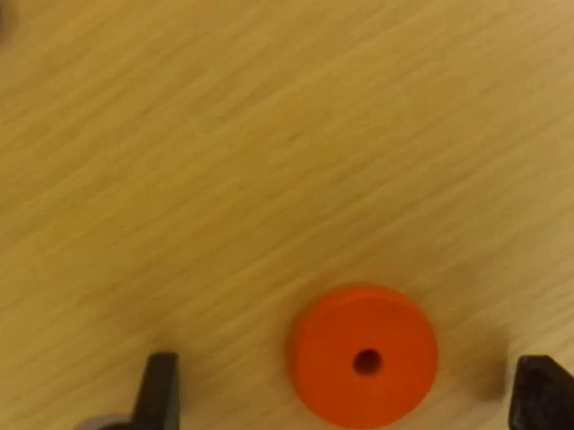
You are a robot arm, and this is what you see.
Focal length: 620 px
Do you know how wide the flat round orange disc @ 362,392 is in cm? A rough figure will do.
3
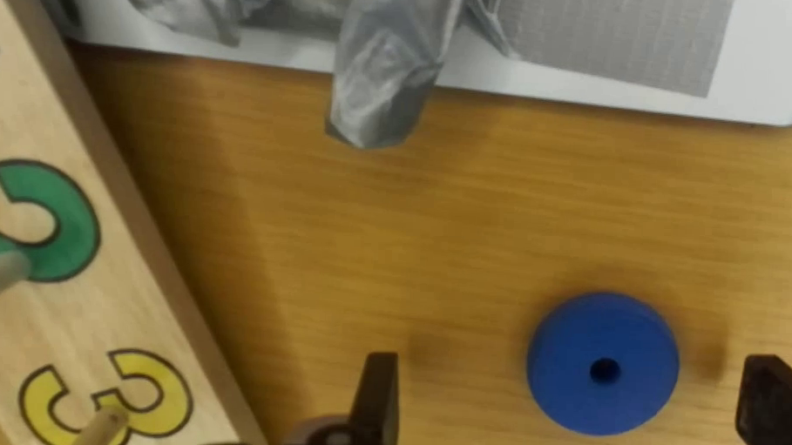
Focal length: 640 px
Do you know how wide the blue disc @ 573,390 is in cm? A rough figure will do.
4
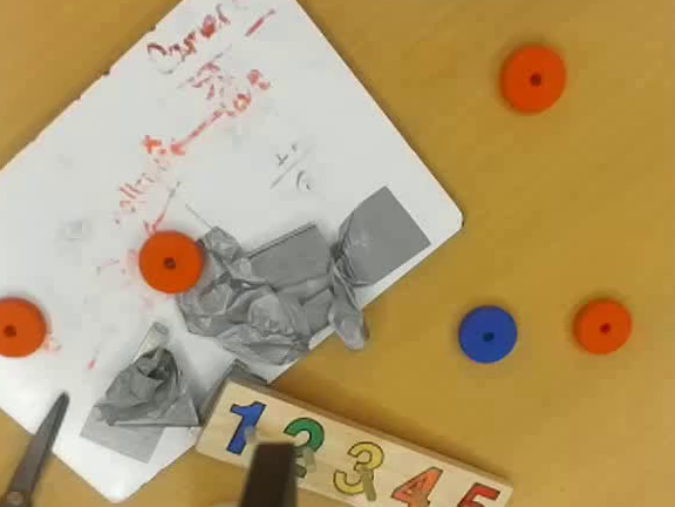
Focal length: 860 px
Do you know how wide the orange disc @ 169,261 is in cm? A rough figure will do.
4
